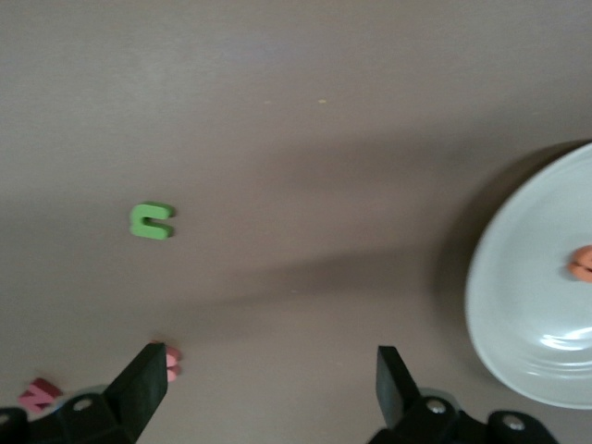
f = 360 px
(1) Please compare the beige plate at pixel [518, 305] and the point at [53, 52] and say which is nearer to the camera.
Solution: point at [53, 52]
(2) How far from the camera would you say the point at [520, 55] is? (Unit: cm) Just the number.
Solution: 21.1
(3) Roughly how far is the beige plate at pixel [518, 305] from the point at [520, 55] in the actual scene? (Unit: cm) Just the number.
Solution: 16.6
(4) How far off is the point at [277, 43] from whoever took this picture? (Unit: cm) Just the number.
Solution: 21.0
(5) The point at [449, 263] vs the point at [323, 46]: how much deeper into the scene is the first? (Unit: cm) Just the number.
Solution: 4.0
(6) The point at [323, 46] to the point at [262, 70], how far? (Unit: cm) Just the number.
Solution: 3.9
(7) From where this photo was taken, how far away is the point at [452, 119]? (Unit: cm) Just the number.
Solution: 22.2
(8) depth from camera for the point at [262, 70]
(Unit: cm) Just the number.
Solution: 21.5
